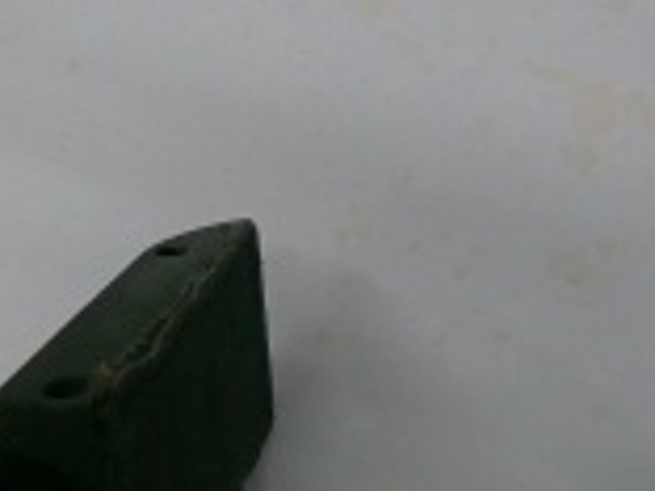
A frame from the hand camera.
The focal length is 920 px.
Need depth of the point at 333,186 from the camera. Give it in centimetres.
12.2 cm
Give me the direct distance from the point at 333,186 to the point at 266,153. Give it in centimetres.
1.1 cm
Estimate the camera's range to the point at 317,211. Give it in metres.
0.121 m
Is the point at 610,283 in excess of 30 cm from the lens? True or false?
False
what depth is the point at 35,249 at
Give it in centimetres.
12.4 cm
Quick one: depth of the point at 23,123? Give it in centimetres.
13.4 cm
